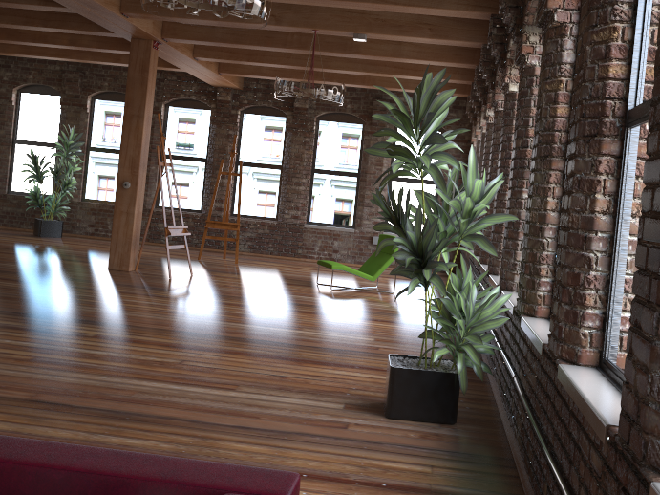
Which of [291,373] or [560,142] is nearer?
[560,142]

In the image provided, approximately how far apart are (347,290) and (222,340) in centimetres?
467

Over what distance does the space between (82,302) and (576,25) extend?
219 inches

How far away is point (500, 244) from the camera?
7755 mm

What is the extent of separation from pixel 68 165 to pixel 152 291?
777cm

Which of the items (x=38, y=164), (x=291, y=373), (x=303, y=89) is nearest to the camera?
(x=291, y=373)

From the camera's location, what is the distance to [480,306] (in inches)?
194

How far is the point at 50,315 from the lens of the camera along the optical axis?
746 cm

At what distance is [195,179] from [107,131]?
1.98 metres

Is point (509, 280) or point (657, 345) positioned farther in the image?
point (509, 280)

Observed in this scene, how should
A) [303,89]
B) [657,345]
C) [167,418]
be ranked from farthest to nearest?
[303,89] > [167,418] > [657,345]

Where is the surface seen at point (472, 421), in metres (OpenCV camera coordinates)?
(0.86, 1.05, 5.14)

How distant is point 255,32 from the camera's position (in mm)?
11008

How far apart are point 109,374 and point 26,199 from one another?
1206cm

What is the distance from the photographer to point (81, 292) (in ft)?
29.6

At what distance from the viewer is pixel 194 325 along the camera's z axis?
7660 mm

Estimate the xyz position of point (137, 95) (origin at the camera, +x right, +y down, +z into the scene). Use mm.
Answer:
(-2551, -2020, 11242)

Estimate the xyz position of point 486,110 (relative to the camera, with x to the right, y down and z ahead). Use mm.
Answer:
(1985, -1736, 10567)

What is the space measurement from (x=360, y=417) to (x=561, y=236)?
1879 mm

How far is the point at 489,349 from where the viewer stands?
16.7 ft

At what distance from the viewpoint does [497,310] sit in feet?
16.1

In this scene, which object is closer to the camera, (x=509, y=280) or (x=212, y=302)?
(x=509, y=280)

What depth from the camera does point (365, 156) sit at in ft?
51.8
